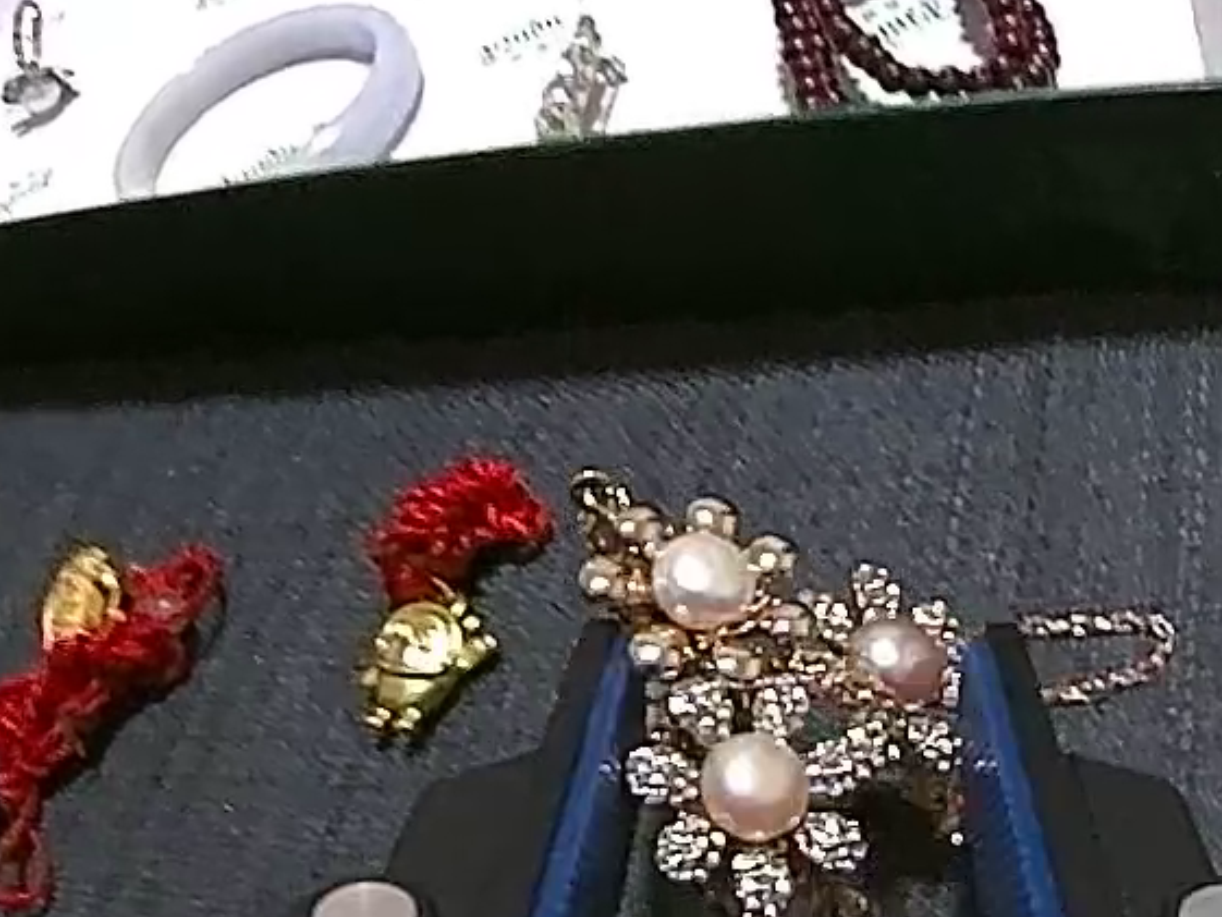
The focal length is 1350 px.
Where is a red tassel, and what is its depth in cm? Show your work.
Location: (475, 508)
Edge pixels: (375, 571), (528, 488)
Apparent size = sqrt((528 - 375)^2 + (571 - 488)^2) = 174 px
Physical size: about 2.3 cm
Distance from the camera = focal length * physical size / apparent size = 1350 * 2.3 / 174 = 17.8 cm
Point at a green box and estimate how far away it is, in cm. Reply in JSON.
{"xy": [1140, 184], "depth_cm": 16.9}
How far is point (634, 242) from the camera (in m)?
0.185
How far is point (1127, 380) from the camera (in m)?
0.175
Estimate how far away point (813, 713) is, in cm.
12.3
